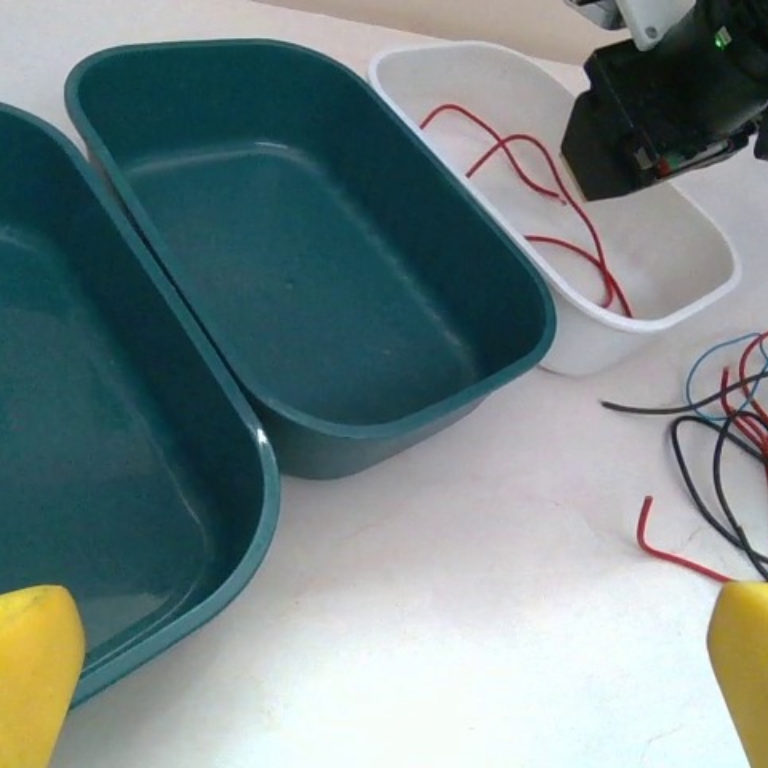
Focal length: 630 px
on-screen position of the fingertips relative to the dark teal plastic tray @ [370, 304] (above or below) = below
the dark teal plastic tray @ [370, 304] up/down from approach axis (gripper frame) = down 40mm
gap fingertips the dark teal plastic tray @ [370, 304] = 267mm
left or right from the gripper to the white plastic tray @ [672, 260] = right
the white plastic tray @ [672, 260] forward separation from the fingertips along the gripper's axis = 344mm
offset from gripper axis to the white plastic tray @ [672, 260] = right 189mm / down 35mm
